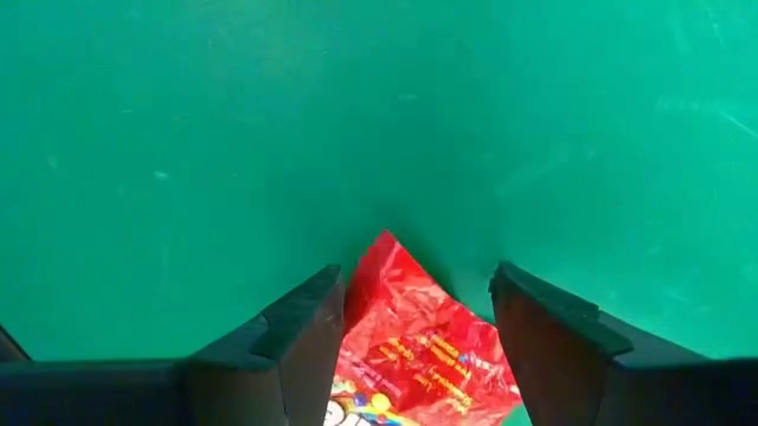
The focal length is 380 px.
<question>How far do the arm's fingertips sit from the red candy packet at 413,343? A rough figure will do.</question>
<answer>Close to 0.02 m.</answer>
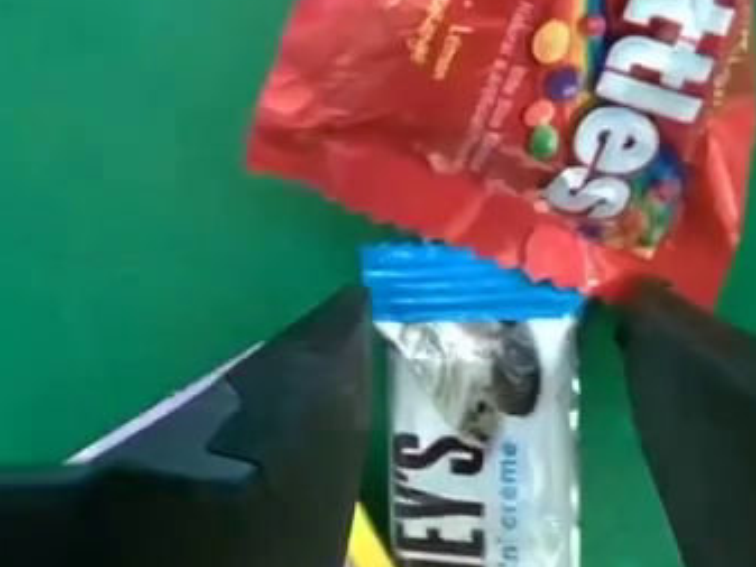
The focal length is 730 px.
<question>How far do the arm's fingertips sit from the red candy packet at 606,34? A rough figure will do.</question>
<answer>Close to 0.04 m.</answer>
